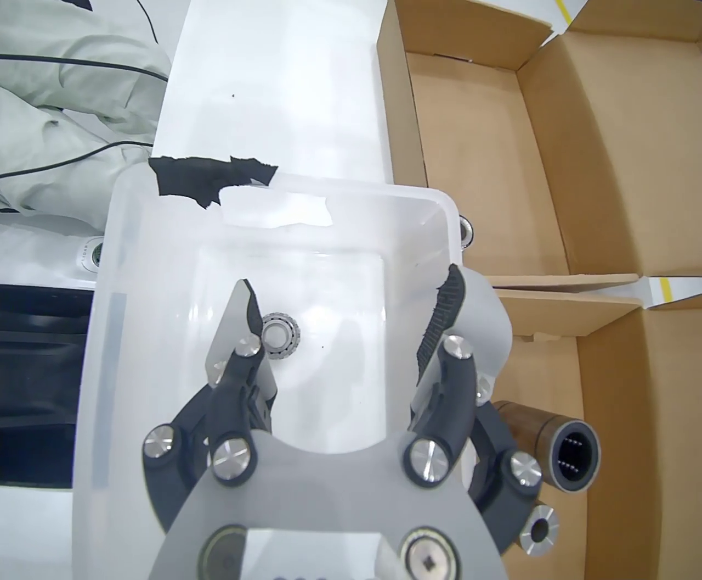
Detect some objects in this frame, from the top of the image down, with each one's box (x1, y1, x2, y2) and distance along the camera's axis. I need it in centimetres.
- translucent plastic bin: [73, 165, 461, 580]; 24.2 cm
- metal ring: [459, 215, 474, 250]; 24.7 cm
- silver metal cylinder: [494, 401, 601, 493]; 17.7 cm
- silver metal cylinder: [514, 501, 559, 556]; 16.5 cm

